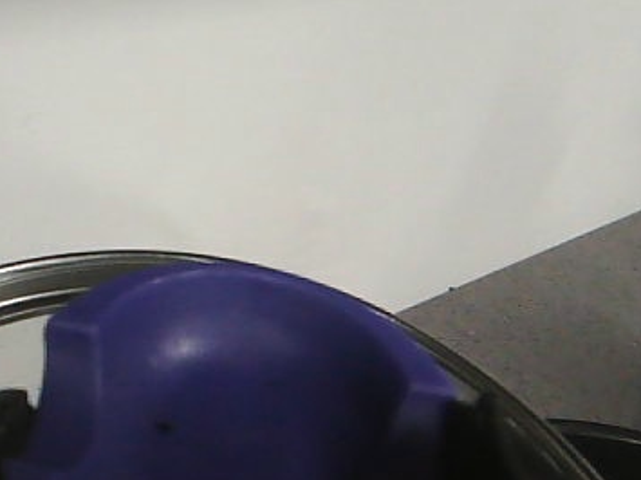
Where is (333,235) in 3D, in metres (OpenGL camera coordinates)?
(0.007, 0.003, -0.510)

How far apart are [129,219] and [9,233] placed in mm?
58

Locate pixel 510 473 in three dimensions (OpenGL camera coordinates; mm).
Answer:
(19, -24, -96)

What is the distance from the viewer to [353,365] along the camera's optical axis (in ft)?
0.427

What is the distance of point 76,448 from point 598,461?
284mm

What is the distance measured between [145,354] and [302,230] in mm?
364

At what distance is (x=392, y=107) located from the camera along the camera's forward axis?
49.1 cm

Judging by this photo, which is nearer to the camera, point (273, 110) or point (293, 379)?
point (293, 379)

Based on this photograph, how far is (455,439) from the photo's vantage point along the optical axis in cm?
11.2

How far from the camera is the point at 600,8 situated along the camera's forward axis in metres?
0.577

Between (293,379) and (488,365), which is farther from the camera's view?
(488,365)

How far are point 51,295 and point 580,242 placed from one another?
0.554 m

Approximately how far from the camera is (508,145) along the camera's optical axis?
584 mm

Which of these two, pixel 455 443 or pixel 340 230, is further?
pixel 340 230

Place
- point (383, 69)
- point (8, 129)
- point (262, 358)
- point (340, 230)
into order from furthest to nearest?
point (340, 230) > point (383, 69) > point (8, 129) > point (262, 358)

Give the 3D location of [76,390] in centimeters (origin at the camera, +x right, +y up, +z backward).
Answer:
(-3.1, -1.9, -11.4)

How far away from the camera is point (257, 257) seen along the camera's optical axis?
0.476 meters

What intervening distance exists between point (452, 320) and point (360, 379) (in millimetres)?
462

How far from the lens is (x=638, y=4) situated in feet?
1.983

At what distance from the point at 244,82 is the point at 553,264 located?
0.331 m

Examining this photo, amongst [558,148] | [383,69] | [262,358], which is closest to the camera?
[262,358]

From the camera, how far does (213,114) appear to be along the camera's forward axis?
0.408 m

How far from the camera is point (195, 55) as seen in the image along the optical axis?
38.6 cm
